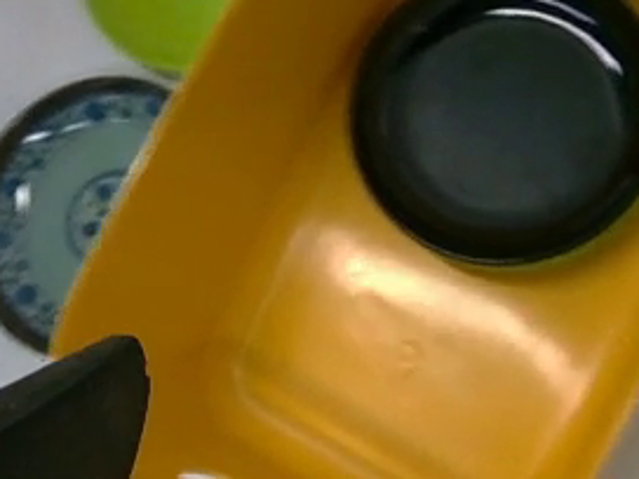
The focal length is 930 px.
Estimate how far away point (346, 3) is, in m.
0.437
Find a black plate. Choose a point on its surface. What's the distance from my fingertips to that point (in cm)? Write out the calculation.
Where the fingertips would meet: pixel (404, 360), depth: about 14.9 cm
Black plate: pixel (513, 109), depth: about 43.7 cm
Ahead = object depth - fingertip depth = 43.7 - 14.9 = 28.8 cm
Right of the fingertips: about 4.0 cm
Down from the fingertips: about -8.2 cm
Distance = sqrt(ahead^2 + right^2 + down^2) = sqrt(28.8^2 + 4.0^2 + (-8.2)^2) = 30.2 cm
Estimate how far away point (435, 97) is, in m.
0.444
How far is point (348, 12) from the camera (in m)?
0.440
